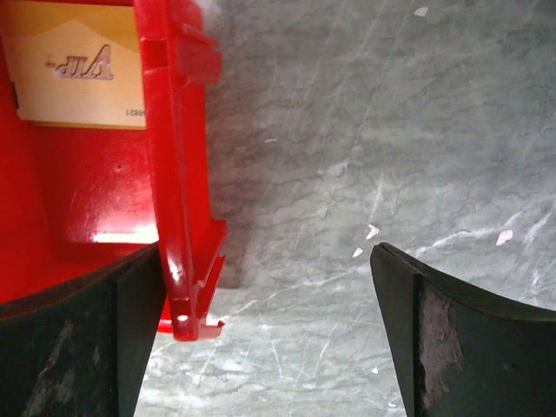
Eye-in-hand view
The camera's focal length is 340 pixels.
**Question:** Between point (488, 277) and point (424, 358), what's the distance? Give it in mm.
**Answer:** 144 millimeters

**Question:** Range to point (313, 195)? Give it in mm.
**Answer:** 195 millimeters

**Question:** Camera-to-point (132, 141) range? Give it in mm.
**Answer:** 186 millimeters

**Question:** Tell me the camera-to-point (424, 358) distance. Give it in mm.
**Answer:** 95 millimeters

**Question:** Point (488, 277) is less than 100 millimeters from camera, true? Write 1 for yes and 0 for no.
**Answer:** 0

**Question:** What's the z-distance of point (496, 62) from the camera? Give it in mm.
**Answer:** 167 millimeters

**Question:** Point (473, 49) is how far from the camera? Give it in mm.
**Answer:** 165 millimeters

